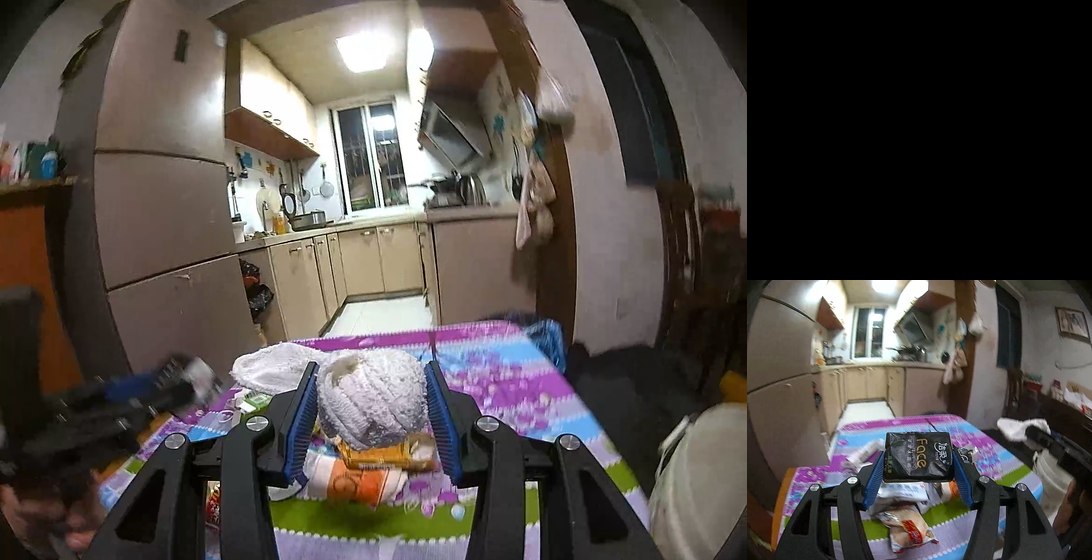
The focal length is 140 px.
The extra depth of the surface at (833, 389) over the black Face tissue pack located at (918, 455) is 4.1 feet.
The extra depth of the white wipes pack located at (904, 490) over the orange snack packet located at (911, 531) is 0.2 feet.
The extra depth of the surface at (857, 384) over the surface at (923, 360) is 2.9 feet.
The extra depth of the surface at (872, 398) over the surface at (955, 316) is 4.9 feet.
The extra depth of the surface at (895, 309) over the table located at (813, 480) is 6.7 feet.
